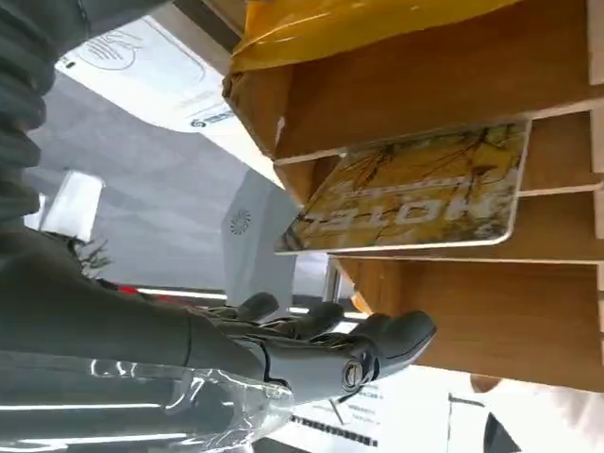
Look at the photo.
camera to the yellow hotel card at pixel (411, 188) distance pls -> around 9.5 cm
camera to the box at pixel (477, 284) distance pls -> around 20.6 cm
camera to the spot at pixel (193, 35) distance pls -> around 17.7 cm
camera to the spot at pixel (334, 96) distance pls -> around 13.8 cm
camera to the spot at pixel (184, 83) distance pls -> around 20.1 cm
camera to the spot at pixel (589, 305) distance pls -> around 17.4 cm
